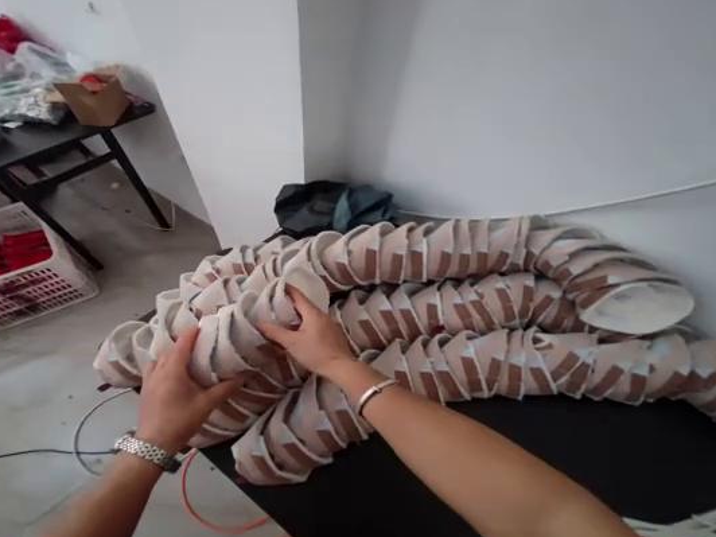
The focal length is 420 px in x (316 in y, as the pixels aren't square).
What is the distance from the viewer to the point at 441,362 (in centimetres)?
57.9

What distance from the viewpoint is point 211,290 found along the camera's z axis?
0.551 m

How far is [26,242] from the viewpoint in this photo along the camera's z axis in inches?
56.68

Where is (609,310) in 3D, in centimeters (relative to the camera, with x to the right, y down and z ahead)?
(34.9, 7.9, 66.3)

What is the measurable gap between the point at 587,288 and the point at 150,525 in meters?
1.331

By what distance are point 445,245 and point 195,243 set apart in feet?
3.999

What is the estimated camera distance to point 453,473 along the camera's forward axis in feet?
1.075

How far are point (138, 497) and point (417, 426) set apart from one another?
0.245 m

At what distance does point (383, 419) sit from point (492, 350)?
0.272 metres

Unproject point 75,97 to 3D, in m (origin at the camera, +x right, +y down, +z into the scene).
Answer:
(-0.667, -0.540, 0.912)

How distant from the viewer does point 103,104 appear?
948 millimetres

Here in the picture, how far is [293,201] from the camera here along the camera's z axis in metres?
0.806

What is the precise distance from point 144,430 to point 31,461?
1.270 metres

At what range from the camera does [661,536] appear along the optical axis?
56.4 cm

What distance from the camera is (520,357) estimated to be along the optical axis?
0.600 metres

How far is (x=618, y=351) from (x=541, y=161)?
1.224 feet

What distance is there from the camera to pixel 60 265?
126.0 cm

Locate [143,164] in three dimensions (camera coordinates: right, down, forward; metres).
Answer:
(-0.820, -0.532, 1.511)
